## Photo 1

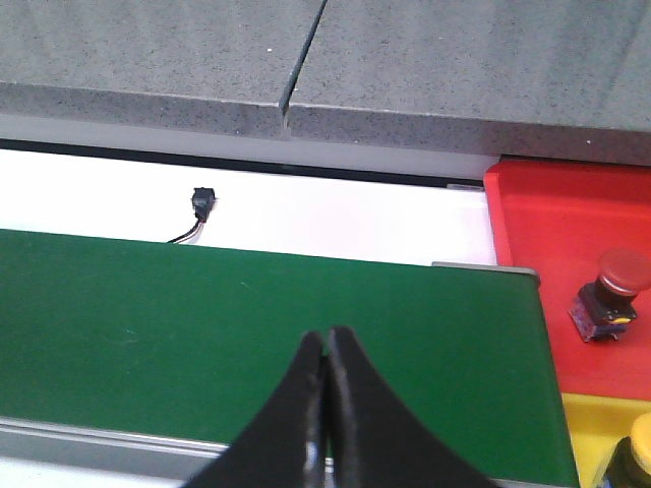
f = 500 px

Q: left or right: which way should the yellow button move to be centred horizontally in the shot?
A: Left
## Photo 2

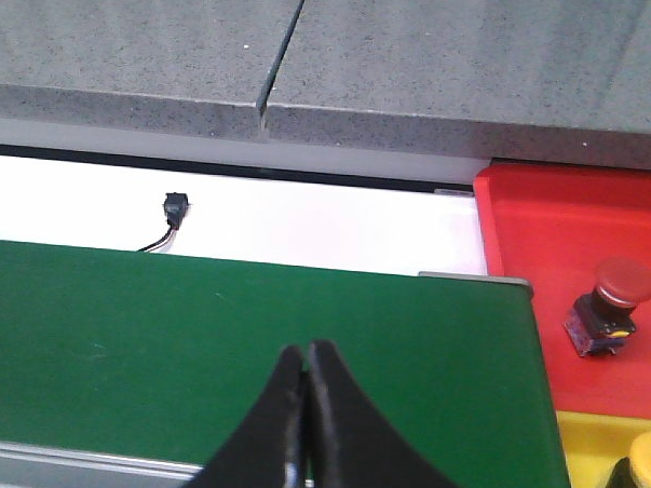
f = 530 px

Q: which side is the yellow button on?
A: Right
